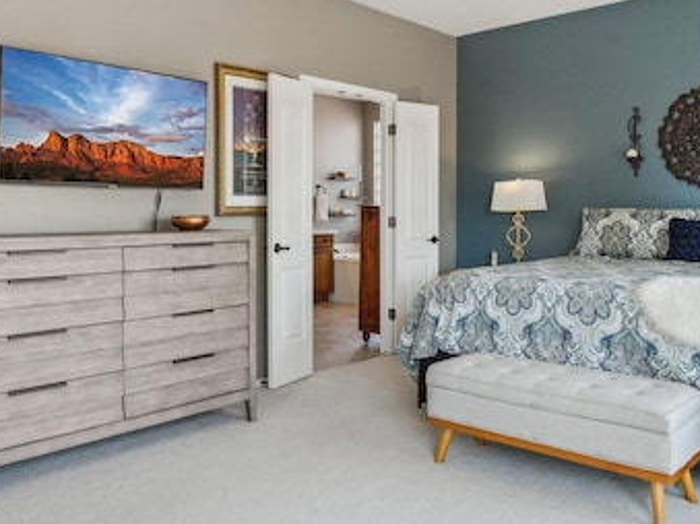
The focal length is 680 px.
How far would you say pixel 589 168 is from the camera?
537 cm

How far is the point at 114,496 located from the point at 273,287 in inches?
70.3

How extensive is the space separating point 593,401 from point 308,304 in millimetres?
2462

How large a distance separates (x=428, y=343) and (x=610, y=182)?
97.2 inches

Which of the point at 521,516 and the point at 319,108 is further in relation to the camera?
the point at 319,108

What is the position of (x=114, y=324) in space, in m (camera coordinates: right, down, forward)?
(-1.08, 0.28, 3.29)

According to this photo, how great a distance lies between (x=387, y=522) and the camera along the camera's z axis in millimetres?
2613

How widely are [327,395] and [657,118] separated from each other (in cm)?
316

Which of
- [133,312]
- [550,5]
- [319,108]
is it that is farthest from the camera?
[319,108]

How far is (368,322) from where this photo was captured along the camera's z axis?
19.3ft

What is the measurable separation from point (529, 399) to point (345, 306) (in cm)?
521

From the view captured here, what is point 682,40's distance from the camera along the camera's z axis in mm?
4748

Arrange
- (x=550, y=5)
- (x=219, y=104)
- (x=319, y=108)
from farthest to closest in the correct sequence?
1. (x=319, y=108)
2. (x=550, y=5)
3. (x=219, y=104)

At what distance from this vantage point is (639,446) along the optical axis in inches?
99.9

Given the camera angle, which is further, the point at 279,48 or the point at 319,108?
the point at 319,108

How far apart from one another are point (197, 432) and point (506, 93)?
387 centimetres

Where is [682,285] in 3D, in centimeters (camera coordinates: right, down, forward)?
(153, 11, 304)

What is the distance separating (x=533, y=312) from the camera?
3319mm

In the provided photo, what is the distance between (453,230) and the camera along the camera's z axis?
20.5 ft

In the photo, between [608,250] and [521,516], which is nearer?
[521,516]

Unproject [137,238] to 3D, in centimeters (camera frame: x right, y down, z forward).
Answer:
(-101, -12, 334)

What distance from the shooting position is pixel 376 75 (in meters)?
5.35

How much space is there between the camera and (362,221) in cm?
595
